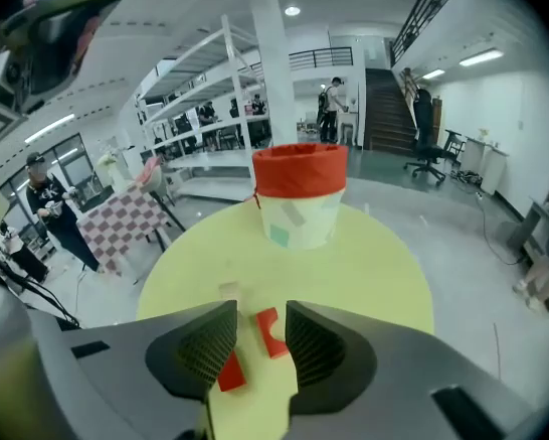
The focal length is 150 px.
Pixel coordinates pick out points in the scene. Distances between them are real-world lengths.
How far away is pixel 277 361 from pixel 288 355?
0.016m

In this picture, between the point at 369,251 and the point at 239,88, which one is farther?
the point at 239,88

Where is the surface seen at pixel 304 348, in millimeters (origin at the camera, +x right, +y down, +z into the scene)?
(21, 82, 79)

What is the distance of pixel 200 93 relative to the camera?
1.200 m

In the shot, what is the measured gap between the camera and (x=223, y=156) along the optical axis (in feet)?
5.748

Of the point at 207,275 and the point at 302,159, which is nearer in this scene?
the point at 302,159

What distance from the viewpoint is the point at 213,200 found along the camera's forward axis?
6.979 feet

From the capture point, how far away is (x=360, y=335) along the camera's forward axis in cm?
5.4

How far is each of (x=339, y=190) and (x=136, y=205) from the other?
1358 mm

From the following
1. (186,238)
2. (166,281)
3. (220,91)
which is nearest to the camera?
(166,281)

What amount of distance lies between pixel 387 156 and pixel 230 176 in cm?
275.1

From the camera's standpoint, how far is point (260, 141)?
262.9 centimetres

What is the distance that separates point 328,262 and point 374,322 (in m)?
0.212

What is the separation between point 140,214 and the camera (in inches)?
37.55

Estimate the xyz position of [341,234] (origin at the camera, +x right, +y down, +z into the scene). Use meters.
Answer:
(0.151, 0.031, 0.330)

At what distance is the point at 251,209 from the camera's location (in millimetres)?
453

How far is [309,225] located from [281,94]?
1.625 metres

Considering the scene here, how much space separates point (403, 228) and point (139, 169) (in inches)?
239.07

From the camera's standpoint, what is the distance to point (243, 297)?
223mm

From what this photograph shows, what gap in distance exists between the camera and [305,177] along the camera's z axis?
21.6 centimetres

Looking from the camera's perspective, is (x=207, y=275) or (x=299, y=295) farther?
(x=207, y=275)

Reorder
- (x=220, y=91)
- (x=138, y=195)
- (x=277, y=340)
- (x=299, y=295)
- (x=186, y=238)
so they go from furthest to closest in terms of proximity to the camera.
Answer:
(x=220, y=91)
(x=138, y=195)
(x=186, y=238)
(x=299, y=295)
(x=277, y=340)

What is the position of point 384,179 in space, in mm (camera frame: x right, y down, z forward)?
(1280, -471, 1553)
